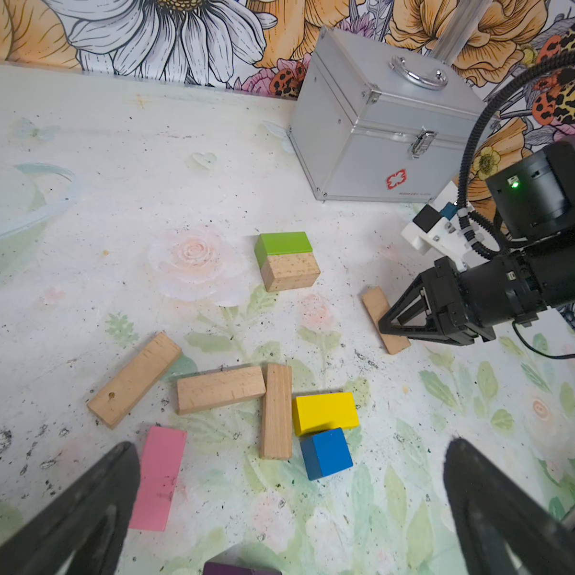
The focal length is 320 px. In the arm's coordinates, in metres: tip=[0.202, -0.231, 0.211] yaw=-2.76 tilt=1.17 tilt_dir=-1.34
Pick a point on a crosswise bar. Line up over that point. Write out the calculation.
Crosswise bar: at (277, 411)
Going straight down, the gripper lands at: (200, 519)
Offset right in the image: about 0.052 m
Offset up in the image: about 0.073 m
Image right, in the arm's axes = (cos(yaw), sin(yaw)) = (cos(-2.76), sin(-2.76)) = (-0.928, -0.372)
Image up, in the arm's axes = (-sin(yaw), cos(yaw)) = (0.372, -0.928)
Move = offset right * image right + offset up * image up = 0.052 * (-0.928, -0.372) + 0.073 * (0.372, -0.928) = (-0.021, -0.087) m
New position = tip + move = (0.202, -0.231) + (-0.021, -0.087) = (0.181, -0.318) m
Length of the move = sqrt((-0.021)^2 + (-0.087)^2) = 0.089 m
Lined up before moving (within 0.02 m)? 0.089 >= 0.02, so no
